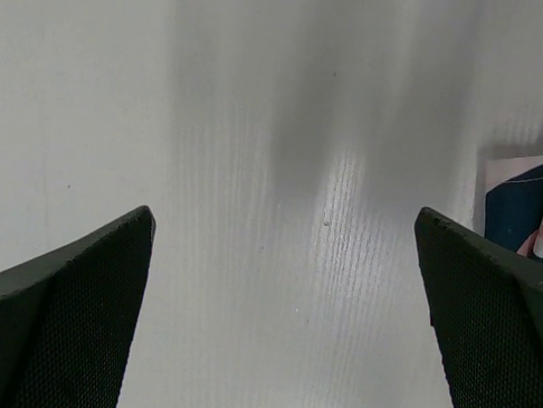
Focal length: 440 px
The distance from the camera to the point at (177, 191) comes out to 10.7 inches.
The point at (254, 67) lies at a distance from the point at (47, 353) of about 7.8 inches.
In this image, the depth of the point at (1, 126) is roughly 12.2 inches.
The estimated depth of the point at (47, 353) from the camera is 3.2 inches.
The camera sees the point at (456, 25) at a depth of 8.5 inches.
